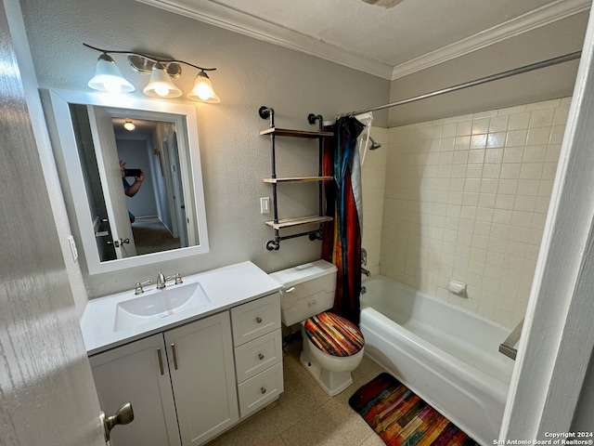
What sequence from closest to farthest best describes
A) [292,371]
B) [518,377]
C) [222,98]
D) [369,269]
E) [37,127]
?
[518,377] < [37,127] < [222,98] < [292,371] < [369,269]

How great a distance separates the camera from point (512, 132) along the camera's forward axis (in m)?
1.54

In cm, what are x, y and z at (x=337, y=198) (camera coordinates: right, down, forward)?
(32, -19, 184)

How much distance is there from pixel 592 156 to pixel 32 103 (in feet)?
5.28

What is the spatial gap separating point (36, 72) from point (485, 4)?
2266mm

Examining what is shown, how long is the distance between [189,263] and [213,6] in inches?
57.3

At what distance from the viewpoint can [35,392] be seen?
0.29 metres

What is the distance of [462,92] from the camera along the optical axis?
68.5 inches

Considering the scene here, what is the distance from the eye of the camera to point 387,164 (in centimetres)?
231

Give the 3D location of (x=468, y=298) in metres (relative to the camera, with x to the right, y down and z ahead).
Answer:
(1.38, 0.61, 1.88)

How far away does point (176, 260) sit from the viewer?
1.44 metres

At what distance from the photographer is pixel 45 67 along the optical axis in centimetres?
103

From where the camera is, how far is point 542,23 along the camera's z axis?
1.37 m

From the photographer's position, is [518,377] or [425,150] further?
[425,150]

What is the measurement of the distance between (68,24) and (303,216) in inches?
62.5

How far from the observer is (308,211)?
191cm

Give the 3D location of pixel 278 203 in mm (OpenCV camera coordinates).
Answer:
(-136, -143, 1757)

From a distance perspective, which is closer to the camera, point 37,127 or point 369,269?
point 37,127

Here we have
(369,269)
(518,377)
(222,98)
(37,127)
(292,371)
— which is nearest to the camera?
(518,377)

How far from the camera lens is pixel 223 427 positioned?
1.28m

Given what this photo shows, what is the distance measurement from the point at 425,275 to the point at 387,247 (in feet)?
1.42

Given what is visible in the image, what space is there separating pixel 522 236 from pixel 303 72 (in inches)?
73.9

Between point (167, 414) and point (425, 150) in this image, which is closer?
point (167, 414)
